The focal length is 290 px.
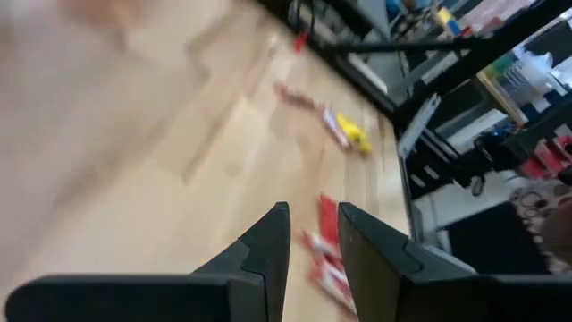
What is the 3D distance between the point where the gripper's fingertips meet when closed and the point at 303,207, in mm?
214

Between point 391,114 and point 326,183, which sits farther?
point 391,114

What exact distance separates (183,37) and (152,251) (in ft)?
0.868

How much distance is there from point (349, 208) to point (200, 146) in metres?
0.209

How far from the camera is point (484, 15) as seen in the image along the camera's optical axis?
3.194 metres

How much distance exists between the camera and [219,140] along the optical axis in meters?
0.295

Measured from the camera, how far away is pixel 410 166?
724mm

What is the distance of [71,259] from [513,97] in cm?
239.7

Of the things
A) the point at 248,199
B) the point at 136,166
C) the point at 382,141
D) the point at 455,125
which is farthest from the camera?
the point at 455,125

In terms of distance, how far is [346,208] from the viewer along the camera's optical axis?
99 mm

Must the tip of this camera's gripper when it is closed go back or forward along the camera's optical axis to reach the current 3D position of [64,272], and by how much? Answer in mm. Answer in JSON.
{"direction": "forward", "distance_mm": 55}

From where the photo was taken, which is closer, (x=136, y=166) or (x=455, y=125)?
(x=136, y=166)

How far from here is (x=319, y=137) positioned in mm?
424

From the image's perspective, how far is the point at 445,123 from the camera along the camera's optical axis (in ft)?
7.477

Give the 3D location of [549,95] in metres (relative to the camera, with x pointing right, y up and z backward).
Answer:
(1.623, 0.426, -1.784)

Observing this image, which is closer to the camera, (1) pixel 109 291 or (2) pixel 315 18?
(1) pixel 109 291

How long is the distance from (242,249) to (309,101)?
16.00 inches

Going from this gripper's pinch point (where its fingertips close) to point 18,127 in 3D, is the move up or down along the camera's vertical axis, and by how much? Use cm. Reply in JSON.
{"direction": "up", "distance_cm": 4.3}

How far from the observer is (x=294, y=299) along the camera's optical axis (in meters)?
0.250

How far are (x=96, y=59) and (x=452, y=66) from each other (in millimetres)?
591

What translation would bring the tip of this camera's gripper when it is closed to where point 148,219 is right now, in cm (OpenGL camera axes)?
(-11.2, -2.2, -10.0)

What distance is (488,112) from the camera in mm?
2120

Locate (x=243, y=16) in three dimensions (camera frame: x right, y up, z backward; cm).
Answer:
(-7.5, 24.6, -48.1)

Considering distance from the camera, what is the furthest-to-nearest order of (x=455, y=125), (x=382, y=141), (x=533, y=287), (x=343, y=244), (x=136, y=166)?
1. (x=455, y=125)
2. (x=382, y=141)
3. (x=136, y=166)
4. (x=343, y=244)
5. (x=533, y=287)

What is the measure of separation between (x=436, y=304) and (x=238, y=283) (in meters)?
0.033

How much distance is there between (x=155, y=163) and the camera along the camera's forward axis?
0.237m

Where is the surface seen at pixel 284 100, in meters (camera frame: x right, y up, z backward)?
(-0.006, 0.091, -0.419)
